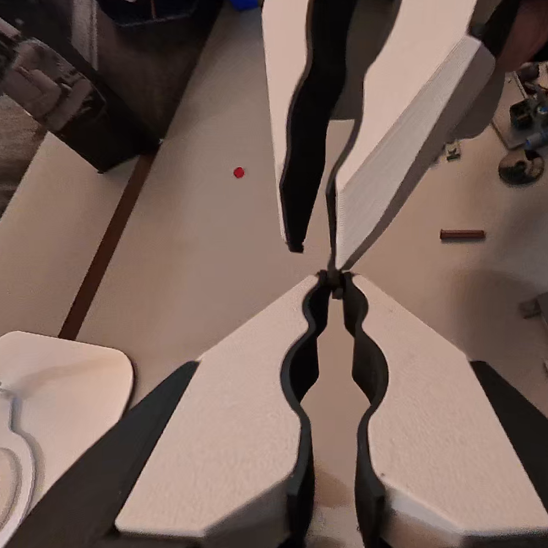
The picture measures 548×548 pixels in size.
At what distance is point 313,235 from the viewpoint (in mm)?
294

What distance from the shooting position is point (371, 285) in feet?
0.391

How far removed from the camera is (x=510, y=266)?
0.220 metres

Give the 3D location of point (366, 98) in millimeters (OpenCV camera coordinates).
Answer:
(24, -42, 111)

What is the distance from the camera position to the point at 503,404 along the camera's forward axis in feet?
0.249

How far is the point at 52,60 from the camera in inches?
14.24

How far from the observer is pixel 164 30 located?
16.73 inches

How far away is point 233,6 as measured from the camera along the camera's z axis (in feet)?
1.520

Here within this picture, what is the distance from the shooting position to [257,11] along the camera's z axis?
1.491 feet

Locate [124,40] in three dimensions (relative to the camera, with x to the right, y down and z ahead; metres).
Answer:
(-0.108, -0.176, 0.390)

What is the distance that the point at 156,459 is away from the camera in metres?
0.074
